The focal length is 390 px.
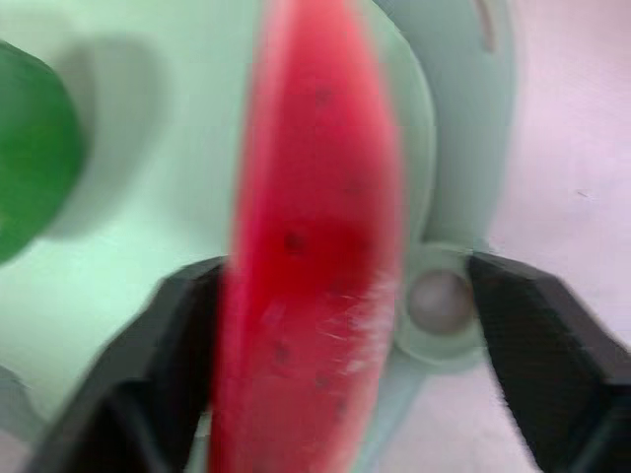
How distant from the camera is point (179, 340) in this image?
0.213 feet

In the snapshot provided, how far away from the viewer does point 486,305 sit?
89mm

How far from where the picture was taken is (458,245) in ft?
0.376

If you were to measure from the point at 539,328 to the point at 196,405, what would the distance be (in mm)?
65

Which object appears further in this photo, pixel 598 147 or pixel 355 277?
pixel 598 147

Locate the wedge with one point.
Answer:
[315,255]

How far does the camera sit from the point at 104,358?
61mm

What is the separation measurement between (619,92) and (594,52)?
0.58 inches

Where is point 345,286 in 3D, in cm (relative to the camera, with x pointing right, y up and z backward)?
(0.7, -1.0, -7.5)

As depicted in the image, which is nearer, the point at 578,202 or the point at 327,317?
the point at 327,317

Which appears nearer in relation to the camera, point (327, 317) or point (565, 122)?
point (327, 317)

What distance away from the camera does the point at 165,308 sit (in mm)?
68

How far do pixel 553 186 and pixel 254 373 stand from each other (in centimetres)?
10.8

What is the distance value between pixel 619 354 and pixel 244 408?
64 millimetres

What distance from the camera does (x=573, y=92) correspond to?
0.120 m

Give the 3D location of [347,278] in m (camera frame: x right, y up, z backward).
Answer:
(0.007, -0.008, -0.075)

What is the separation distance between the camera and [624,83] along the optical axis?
0.119 meters

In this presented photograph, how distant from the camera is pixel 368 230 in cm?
7.6
